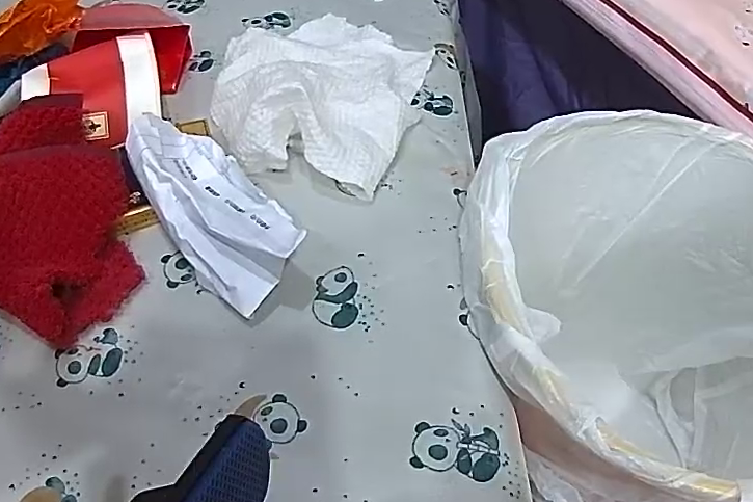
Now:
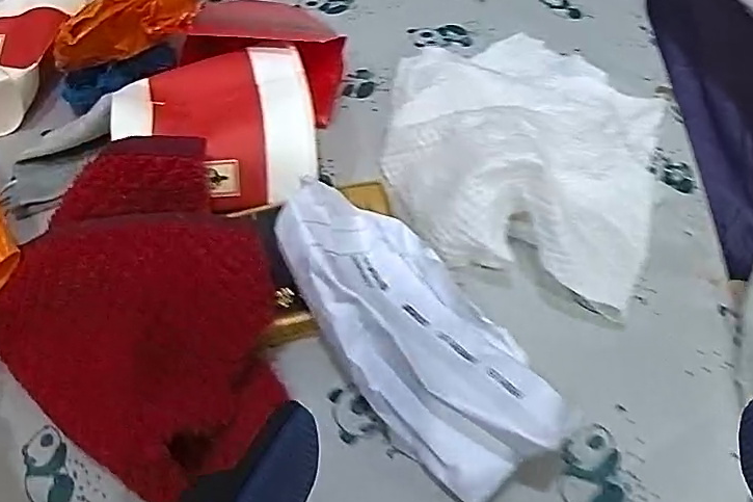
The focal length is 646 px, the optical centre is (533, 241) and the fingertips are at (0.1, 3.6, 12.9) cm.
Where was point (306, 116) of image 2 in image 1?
[154, 80]
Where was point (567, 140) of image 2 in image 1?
[345, 82]
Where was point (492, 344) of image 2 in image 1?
[261, 205]
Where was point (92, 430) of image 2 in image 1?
[4, 292]
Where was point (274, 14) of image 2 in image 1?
[138, 11]
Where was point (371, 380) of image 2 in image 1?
[184, 238]
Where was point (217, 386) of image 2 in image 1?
[87, 254]
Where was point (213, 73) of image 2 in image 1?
[92, 56]
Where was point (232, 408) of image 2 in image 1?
[96, 269]
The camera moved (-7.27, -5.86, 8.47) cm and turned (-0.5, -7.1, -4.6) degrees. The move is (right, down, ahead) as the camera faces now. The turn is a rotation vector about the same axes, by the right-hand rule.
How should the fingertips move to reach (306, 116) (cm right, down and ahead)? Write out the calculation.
Same point in image 1: (154, 80)
Lens distortion: too large to triangulate
Depth: about 24.5 cm
Right of the camera: about -9.1 cm
Down from the camera: about -5.0 cm
From the fingertips = (right, down, depth) - fingertips = (-9.1, -5.0, 24.5) - (0.1, 3.6, 12.9) = (-9.2, -8.6, 11.6) cm
Between the fingers? no
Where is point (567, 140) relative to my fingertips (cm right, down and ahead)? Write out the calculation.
Same point in image 1: (345, 82)
Lens distortion: too large to triangulate
Depth: about 28.9 cm
Right of the camera = (x - centre x) * depth / focal length = (567 - 533) * 28.9 / 646 = 1.5 cm
Down from the camera = (y - centre y) * depth / focal length = (140 - 241) * 28.9 / 646 = -4.5 cm
From the fingertips = (right, down, depth) - fingertips = (1.5, -4.5, 28.9) - (0.1, 3.6, 12.9) = (1.4, -8.1, 16.0) cm
Between the fingers? no
